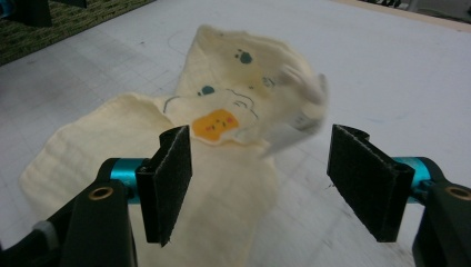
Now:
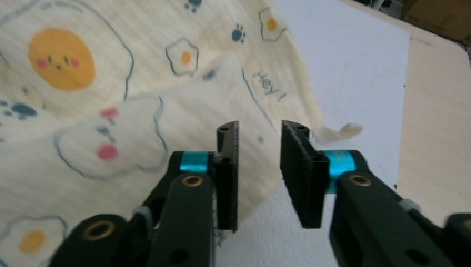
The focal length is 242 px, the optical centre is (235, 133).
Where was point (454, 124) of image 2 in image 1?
out of view
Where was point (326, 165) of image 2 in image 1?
on the gripper
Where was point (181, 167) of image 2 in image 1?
on the gripper
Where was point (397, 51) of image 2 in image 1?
out of view
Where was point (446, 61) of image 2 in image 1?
out of view
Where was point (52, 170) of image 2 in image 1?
out of view
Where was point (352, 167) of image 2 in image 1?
on the gripper
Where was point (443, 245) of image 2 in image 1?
on the gripper
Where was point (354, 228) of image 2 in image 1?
on the gripper
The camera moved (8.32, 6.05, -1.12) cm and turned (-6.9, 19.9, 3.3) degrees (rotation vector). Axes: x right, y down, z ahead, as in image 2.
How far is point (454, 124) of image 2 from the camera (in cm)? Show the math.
In image 1: out of view, so can't triangulate
Depth ~ 23.2 cm
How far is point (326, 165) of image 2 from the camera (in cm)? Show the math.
In image 1: it moves with the camera, so can't triangulate
Depth ~ 7.5 cm
